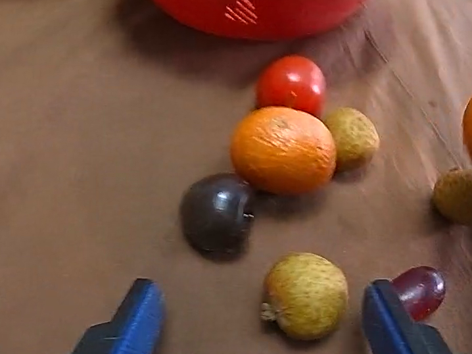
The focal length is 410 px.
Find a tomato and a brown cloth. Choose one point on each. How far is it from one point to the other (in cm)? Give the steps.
Tomato: pixel (293, 81), depth ~ 16.8 cm
Brown cloth: pixel (4, 168), depth ~ 15.8 cm
Offset across the image ~ 13.5 cm
Depth offset = 16.8 - 15.8 = 1.0 cm
Distance = sqrt(offset across the image**2 + depth offset**2) = sqrt(13.5**2 + 1.0**2) = 13.5 cm
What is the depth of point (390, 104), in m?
0.20
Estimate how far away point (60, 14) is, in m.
0.23
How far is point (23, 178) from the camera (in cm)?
15.6
